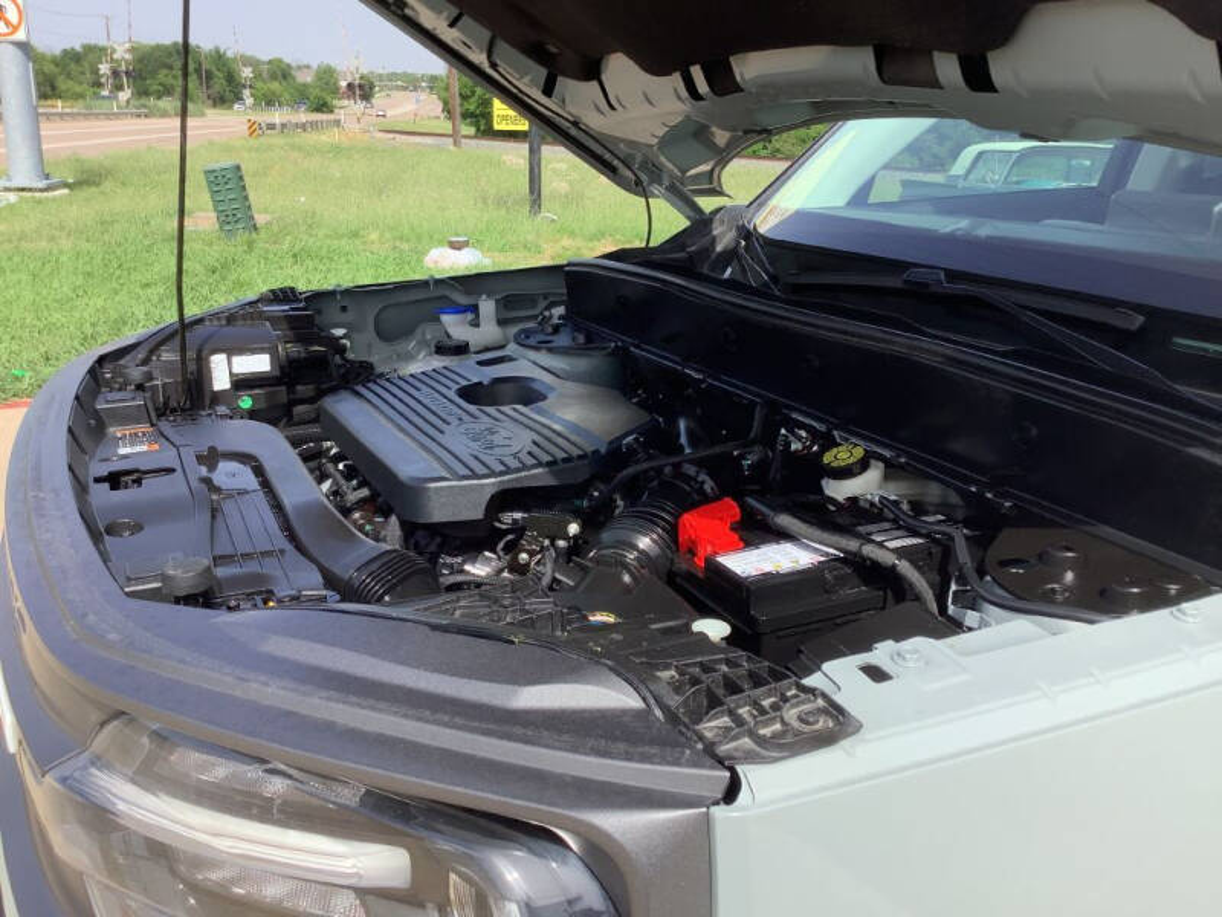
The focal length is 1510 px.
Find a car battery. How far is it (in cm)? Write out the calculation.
Position in the image: (804, 581)
Endpoints: (691, 599), (941, 557)
Span in the image = sqrt((941 - 691)^2 + (599 - 557)^2) = 254 px
Physical span ≈ 28.5 cm
Depth = focal length * physical span / span in the image = 1510 * 28.5 / 254 = 169.4 cm
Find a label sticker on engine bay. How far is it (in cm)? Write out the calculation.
Position in the image: (776, 558)
Endpoints: (718, 563), (839, 552)
Span in the image = sqrt((839 - 718)^2 + (563 - 552)^2) = 121 px
Physical span ≈ 13.9 cm
Depth = focal length * physical span / span in the image = 1510 * 13.9 / 121 = 173.5 cm
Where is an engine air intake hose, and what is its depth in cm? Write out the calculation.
Position in the image: (646, 531)
Endpoints: (601, 566), (691, 485)
Span in the image = sqrt((691 - 601)^2 + (566 - 485)^2) = 121 px
Physical span ≈ 14.9 cm
Depth = focal length * physical span / span in the image = 1510 * 14.9 / 121 = 185.9 cm
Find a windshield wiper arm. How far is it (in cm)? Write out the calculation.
Position in the image: (1013, 295)
Endpoints: (784, 277), (1144, 317)
Span in the image = sqrt((1144 - 784)^2 + (317 - 277)^2) = 362 px
Physical span ≈ 44.4 cm
Depth = focal length * physical span / span in the image = 1510 * 44.4 / 362 = 185.2 cm
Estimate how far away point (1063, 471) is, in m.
1.622
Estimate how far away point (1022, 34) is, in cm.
160.8
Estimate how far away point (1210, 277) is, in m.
1.770
